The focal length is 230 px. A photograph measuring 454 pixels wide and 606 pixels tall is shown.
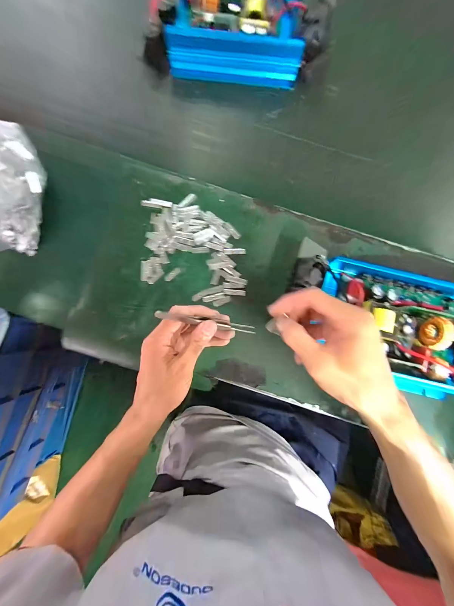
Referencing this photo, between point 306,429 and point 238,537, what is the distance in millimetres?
251

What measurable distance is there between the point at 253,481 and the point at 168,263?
0.356m

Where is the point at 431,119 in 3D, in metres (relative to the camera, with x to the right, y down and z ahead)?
(0.878, -0.786, 0.975)

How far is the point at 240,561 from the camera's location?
0.234 metres

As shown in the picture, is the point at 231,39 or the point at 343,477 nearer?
the point at 231,39

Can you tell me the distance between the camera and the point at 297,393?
33.5cm

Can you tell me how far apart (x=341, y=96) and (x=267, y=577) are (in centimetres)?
148.4

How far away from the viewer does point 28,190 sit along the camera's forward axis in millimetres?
308

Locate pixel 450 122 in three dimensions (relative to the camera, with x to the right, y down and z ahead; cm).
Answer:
(94.0, -76.0, 95.7)

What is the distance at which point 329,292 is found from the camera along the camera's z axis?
12.66 inches

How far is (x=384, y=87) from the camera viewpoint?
96.1 centimetres

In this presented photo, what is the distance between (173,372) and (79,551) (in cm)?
22.4

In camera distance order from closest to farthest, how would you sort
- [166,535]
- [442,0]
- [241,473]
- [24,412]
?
1. [166,535]
2. [241,473]
3. [24,412]
4. [442,0]

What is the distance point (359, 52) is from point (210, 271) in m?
1.211

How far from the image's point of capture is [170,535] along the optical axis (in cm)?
24.6

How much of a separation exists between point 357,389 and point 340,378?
1.6cm

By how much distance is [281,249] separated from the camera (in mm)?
349

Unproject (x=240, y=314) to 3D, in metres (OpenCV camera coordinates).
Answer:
(0.021, 0.017, 0.341)

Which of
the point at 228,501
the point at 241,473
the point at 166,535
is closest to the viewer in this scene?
the point at 166,535

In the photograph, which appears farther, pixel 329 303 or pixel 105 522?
pixel 105 522

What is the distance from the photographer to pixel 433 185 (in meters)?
1.172

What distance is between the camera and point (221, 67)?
0.380m

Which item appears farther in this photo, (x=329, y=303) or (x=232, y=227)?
(x=232, y=227)
